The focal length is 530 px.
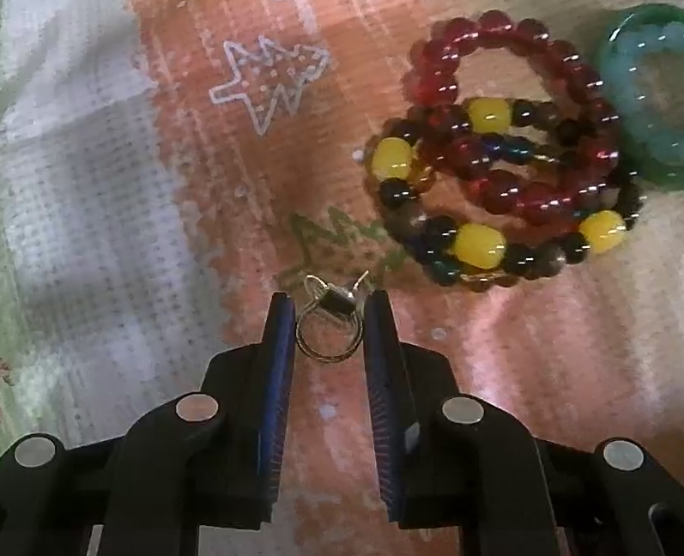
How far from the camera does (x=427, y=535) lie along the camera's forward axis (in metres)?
0.142

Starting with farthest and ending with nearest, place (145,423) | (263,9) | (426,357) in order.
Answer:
(263,9), (426,357), (145,423)

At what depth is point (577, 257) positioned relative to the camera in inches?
5.67

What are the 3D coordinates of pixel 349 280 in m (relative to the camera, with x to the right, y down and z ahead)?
(0.002, 0.001, 0.157)

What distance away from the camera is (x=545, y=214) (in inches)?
5.95

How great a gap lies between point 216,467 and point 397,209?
0.331ft

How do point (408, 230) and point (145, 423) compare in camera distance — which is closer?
point (145, 423)

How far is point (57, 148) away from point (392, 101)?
0.393ft

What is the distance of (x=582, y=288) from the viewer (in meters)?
0.154

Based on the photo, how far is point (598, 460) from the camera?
2.67 inches

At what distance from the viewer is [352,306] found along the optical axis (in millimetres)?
149

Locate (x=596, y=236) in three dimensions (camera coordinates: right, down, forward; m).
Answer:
(0.076, -0.010, 0.144)

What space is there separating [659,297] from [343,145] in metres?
0.117

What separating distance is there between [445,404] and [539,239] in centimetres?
8.8

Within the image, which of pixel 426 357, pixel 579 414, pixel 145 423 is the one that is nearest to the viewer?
pixel 145 423

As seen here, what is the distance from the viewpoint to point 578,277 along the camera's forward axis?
15.5cm

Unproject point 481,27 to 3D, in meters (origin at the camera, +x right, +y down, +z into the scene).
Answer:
(0.049, -0.085, 0.163)

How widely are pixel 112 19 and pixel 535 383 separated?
7.89 inches

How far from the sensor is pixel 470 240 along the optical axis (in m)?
0.145

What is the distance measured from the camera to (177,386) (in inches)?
6.06

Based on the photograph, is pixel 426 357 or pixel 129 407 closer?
pixel 426 357

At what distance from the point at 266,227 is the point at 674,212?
138mm

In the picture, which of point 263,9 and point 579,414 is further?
point 263,9
